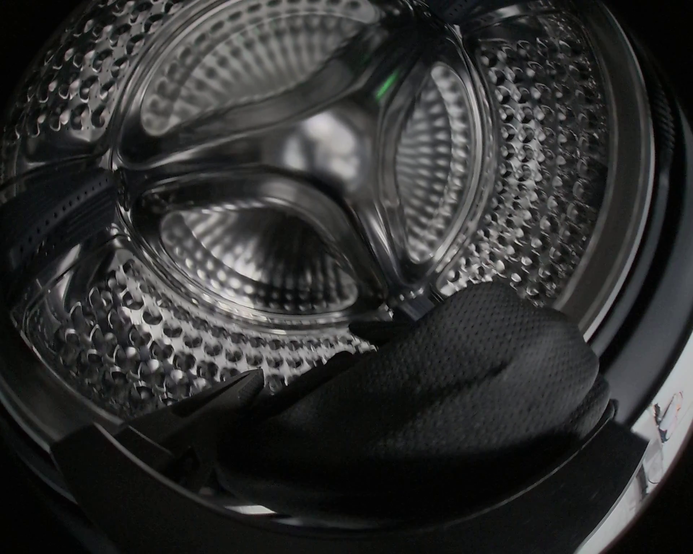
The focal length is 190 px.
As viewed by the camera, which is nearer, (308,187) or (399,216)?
(308,187)

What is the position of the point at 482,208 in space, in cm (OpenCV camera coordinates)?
(20.0, -10.1, 22.8)

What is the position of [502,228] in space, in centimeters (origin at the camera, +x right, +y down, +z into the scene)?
(21.1, -6.6, 20.4)

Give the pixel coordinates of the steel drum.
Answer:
(253, 253)

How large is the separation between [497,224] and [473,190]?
65 mm

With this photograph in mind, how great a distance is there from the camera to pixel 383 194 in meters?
0.20

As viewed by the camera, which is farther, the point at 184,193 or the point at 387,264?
the point at 387,264

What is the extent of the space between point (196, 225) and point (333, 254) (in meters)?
0.17

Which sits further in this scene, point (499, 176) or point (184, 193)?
point (499, 176)

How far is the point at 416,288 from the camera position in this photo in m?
0.29

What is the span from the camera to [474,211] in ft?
0.78

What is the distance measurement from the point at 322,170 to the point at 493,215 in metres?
0.24

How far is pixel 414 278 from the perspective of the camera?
0.28m

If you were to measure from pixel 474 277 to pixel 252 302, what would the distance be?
31.6cm

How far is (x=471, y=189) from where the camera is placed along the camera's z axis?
23.4 centimetres

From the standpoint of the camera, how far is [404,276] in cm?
27.6

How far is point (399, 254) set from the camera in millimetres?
256

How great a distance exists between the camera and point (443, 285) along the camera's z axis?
28.2cm
